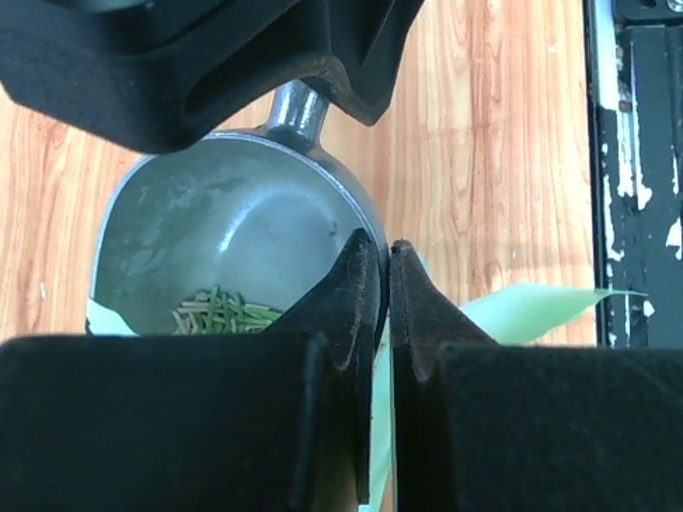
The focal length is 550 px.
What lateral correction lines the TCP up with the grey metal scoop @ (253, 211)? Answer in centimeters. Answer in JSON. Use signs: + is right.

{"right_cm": -4.2}

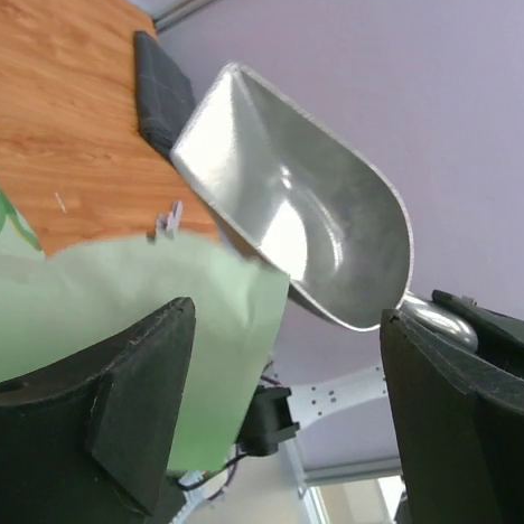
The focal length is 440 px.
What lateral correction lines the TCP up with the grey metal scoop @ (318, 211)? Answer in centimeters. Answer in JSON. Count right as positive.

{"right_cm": 1.6}

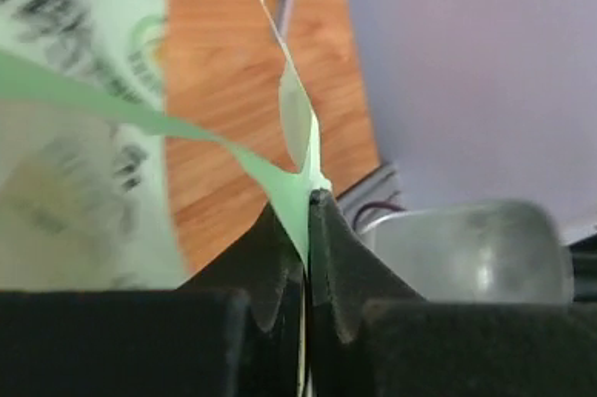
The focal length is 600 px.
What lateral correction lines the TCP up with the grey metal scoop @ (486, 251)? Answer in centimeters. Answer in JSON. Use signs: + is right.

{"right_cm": 7.9}

